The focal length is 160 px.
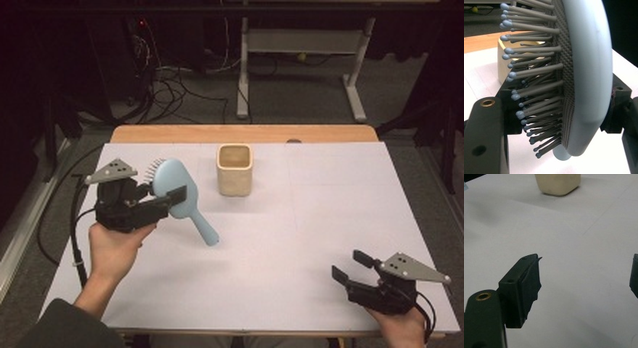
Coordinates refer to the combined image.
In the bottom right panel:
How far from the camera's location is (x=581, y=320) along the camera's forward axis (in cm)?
13.7

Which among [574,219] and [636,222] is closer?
[636,222]

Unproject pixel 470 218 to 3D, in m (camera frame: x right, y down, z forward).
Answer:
(-0.159, -0.086, 0.340)

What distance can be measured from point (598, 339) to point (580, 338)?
1.5 cm

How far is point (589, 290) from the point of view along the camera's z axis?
0.16m

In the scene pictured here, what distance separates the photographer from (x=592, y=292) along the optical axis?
0.15 metres

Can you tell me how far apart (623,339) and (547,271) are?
10.7cm

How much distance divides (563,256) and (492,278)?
0.296ft

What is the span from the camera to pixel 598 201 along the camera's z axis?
291mm

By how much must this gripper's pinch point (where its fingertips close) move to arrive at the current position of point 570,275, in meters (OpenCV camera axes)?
(-0.001, 0.009, 0.067)

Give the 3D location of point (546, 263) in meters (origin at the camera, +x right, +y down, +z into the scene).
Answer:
(-0.005, 0.003, 0.200)

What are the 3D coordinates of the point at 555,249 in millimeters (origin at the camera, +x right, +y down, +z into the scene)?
(7, -15, 215)

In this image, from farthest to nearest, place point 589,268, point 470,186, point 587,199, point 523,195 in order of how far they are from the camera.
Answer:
point 470,186, point 523,195, point 587,199, point 589,268

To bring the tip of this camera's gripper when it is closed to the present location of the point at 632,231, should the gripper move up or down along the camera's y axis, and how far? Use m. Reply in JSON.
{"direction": "up", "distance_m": 0.048}

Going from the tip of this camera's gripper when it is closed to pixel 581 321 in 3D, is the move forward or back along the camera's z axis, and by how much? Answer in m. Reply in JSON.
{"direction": "forward", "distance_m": 0.026}

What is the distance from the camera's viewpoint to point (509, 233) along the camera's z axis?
0.886ft

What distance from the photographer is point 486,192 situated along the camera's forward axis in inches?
17.58

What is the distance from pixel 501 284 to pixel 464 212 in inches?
14.22

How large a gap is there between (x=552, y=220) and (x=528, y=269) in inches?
7.89

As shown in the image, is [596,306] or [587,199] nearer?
[596,306]

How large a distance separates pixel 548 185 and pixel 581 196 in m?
0.07

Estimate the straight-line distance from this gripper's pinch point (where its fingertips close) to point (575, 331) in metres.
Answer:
0.06

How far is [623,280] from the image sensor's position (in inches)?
6.09

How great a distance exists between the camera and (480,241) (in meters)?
0.27

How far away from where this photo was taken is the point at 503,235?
10.54 inches

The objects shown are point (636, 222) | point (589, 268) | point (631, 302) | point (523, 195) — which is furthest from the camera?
point (523, 195)
